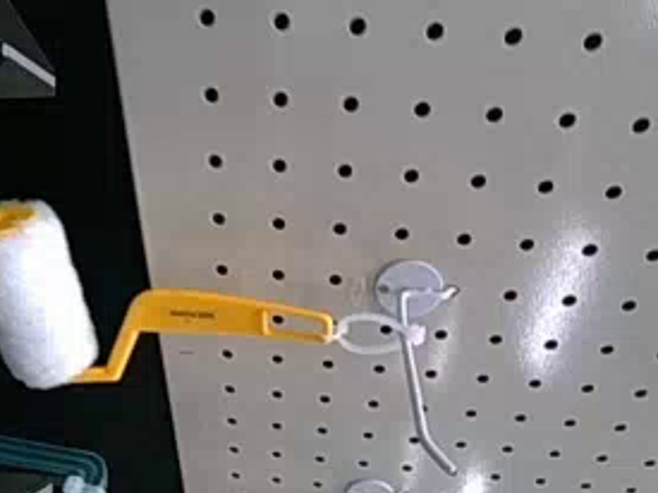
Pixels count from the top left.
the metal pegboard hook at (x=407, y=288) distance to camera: 255 mm
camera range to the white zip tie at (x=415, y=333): 226 mm
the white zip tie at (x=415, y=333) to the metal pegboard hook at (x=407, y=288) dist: 35 mm
